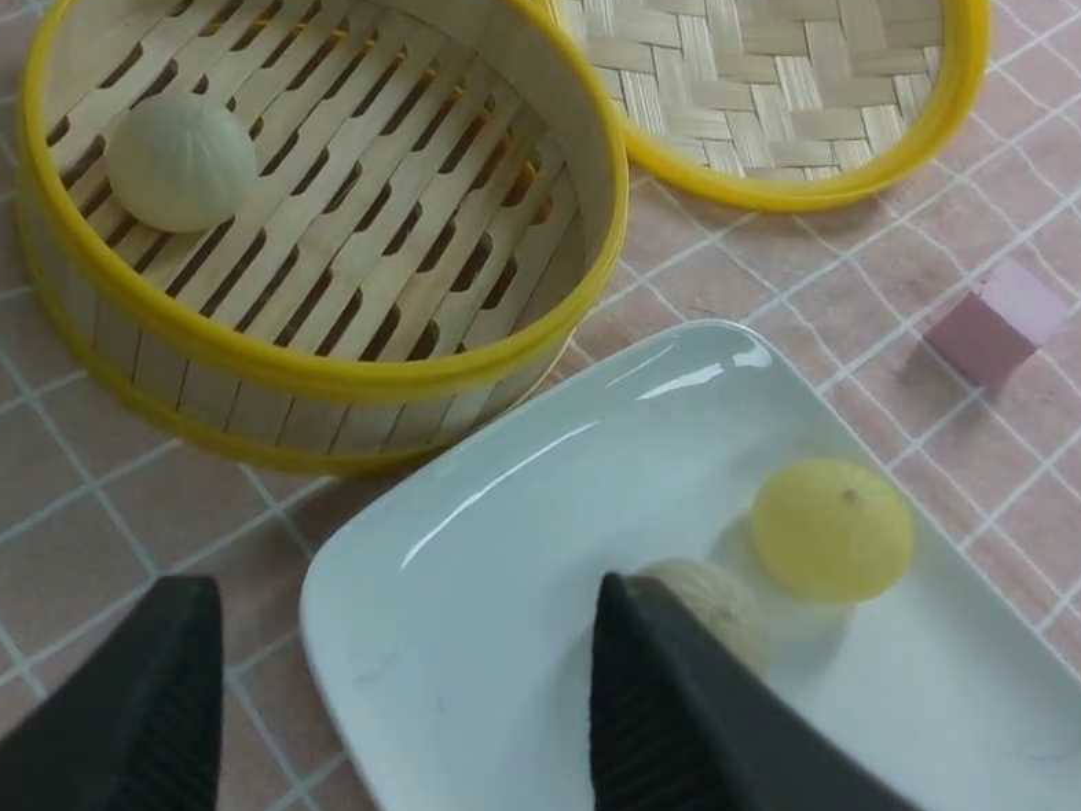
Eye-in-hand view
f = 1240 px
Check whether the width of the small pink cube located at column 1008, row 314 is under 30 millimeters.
No
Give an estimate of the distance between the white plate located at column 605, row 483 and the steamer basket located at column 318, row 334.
It's about 11.9 centimeters.
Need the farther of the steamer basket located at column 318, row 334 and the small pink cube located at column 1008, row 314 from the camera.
Farther: the small pink cube
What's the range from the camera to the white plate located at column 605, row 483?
I'd estimate 44.4 centimeters.
